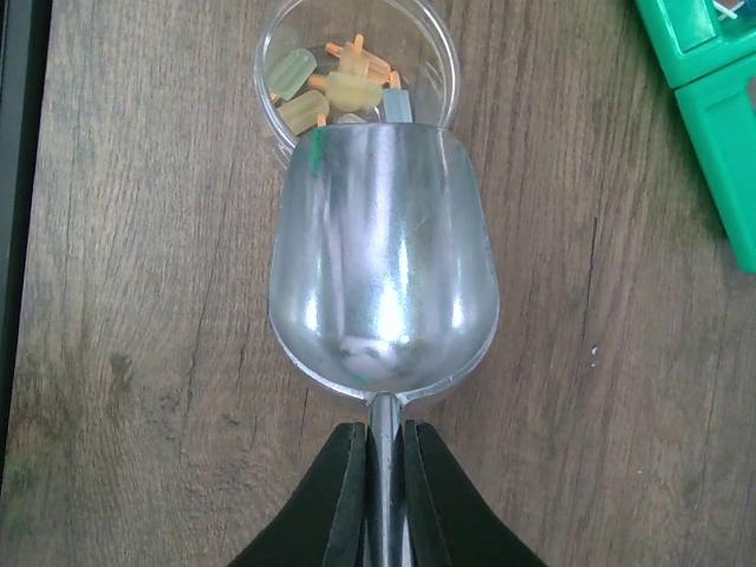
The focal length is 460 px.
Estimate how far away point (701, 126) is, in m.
0.259
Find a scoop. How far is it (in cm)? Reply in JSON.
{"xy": [384, 294], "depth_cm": 10.1}
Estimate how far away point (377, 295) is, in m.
0.101
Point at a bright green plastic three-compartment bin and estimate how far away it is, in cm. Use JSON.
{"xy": [704, 47], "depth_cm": 24.2}
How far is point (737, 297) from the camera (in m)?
0.312
